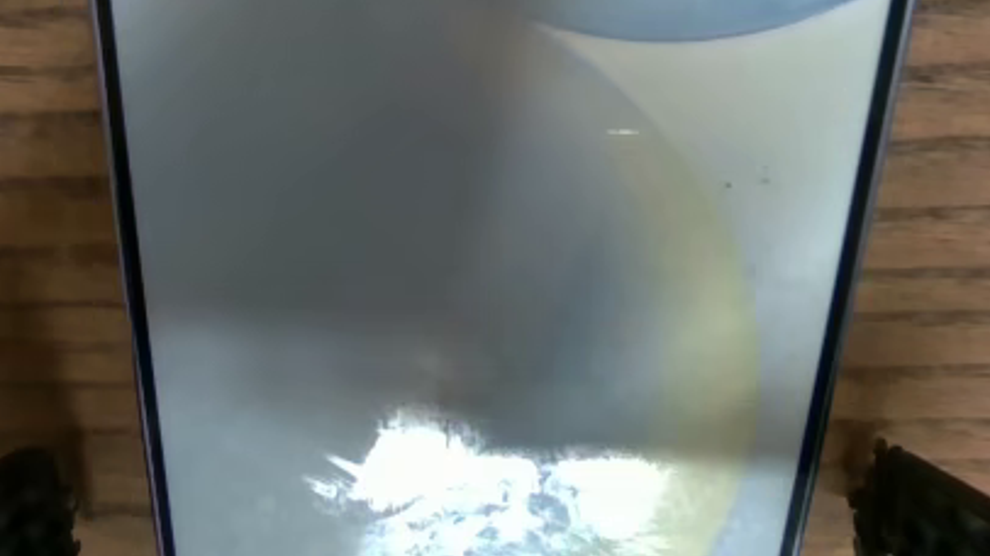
From where the picture was taken, the phone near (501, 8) is about 7.3 centimetres away.
The gripper-frame vertical offset from the gripper line to the phone comes out to 5.7 centimetres up.
